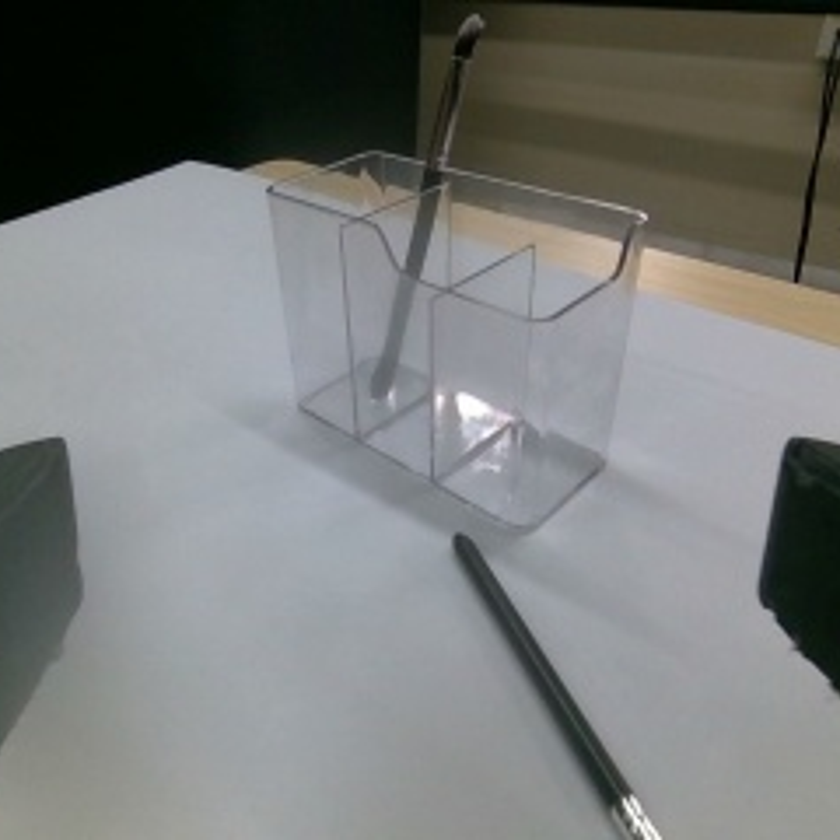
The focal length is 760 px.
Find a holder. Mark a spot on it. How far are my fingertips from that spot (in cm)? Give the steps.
Where the fingertips would meet: at (412, 462), depth ≈ 11.2 cm
Holder: at (460, 355), depth ≈ 24.8 cm
Ahead = object depth - fingertip depth = 24.8 - 11.2 = 13.6 cm
Right of the fingertips ≈ 2.6 cm
Down from the fingertips ≈ -2.7 cm
Distance = √(ahead² + right² + down²) = √(13.6² + 2.6² + (-2.7)²) = 14.1 cm
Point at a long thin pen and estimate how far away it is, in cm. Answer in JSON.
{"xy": [603, 771], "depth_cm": 19.0}
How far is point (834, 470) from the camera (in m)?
0.081
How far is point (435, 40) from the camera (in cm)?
161.0
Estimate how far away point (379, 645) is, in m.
0.234
